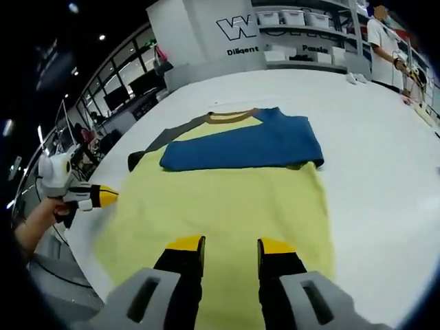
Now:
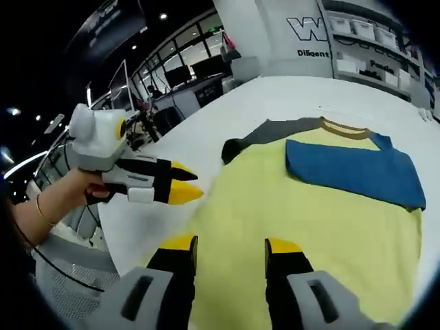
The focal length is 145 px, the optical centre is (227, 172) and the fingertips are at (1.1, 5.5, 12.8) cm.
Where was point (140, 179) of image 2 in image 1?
[83, 195]
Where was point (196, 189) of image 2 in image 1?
[113, 194]
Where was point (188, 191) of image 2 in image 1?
[109, 197]
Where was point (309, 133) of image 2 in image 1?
[193, 130]
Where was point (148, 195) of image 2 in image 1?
[88, 204]
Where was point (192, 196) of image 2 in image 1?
[112, 199]
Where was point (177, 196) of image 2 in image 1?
[104, 201]
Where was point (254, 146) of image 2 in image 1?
[148, 154]
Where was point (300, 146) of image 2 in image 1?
[178, 144]
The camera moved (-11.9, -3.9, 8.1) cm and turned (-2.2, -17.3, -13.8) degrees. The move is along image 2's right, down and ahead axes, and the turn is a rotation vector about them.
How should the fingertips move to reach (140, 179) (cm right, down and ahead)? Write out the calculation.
In image 1: (83, 195)
Lens distortion: too large to triangulate
Estimated depth ≈ 14.9 cm
Right of the camera ≈ -10.3 cm
Down from the camera ≈ 0.9 cm
From the fingertips = (right, down, depth) - fingertips = (-10.3, 0.9, 14.9) - (1.1, 5.5, 12.8) = (-11.4, -4.6, 2.1) cm
Would closing now pinch that exact spot? no
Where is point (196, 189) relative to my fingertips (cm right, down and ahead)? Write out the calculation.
In image 1: (113, 194)
Lens distortion: too large to triangulate
Estimated depth ≈ 18.2 cm
Right of the camera = (x - centre x) * depth / focal length = (196 - 227) * 18.2 / 145 = -3.9 cm
Down from the camera = (y - centre y) * depth / focal length = (189 - 172) * 18.2 / 145 = 2.1 cm
From the fingertips = (right, down, depth) - fingertips = (-3.9, 2.1, 18.2) - (1.1, 5.5, 12.8) = (-5.0, -3.4, 5.4) cm
Would closing now pinch that exact spot? no
